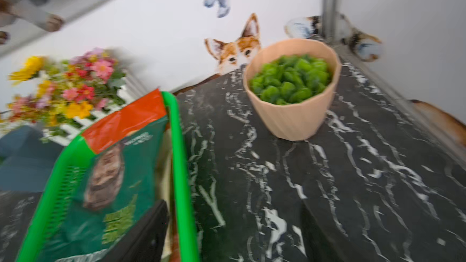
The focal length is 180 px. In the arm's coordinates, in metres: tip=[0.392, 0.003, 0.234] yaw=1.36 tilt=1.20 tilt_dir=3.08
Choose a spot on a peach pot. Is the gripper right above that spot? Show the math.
Peach pot: at (293, 121)
Spot straight below the gripper: (289, 246)
Gap right in the picture ≈ 0.041 m
Gap up in the picture ≈ 0.133 m
Picture right, in the arm's axes = (cos(yaw), sin(yaw)) = (cos(1.36), sin(1.36)) = (0.209, 0.978)
Picture up, in the arm's axes = (-sin(yaw), cos(yaw)) = (-0.978, 0.209)
Move = gap right × picture right + gap up × picture up = 0.041 × (0.209, 0.978) + 0.133 × (-0.978, 0.209) = (-0.122, 0.068) m
Goal = tip + move = (0.392, 0.003) + (-0.122, 0.068) = (0.270, 0.071) m
Distance to move = √((-0.122)² + 0.068²) = 0.140 m
Lined up (within 0.02 m)? 0.140 ≥ 0.02, so no
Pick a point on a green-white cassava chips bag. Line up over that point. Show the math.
Green-white cassava chips bag: at (114, 194)
Spot straight below the gripper: (289, 246)
Gap right in the picture ≈ -0.249 m
Gap up in the picture ≈ 0.058 m
Picture right, in the arm's axes = (cos(yaw), sin(yaw)) = (cos(1.36), sin(1.36)) = (0.209, 0.978)
Picture up, in the arm's axes = (-sin(yaw), cos(yaw)) = (-0.978, 0.209)
Move = gap right × picture right + gap up × picture up = -0.249 × (0.209, 0.978) + 0.058 × (-0.978, 0.209) = (-0.109, -0.231) m
Goal = tip + move = (0.392, 0.003) + (-0.109, -0.231) = (0.283, -0.228) m
Distance to move = √((-0.109)² + (-0.231)²) = 0.255 m
Lined up already (within 0.02 m)? 0.255 ≥ 0.02, so no
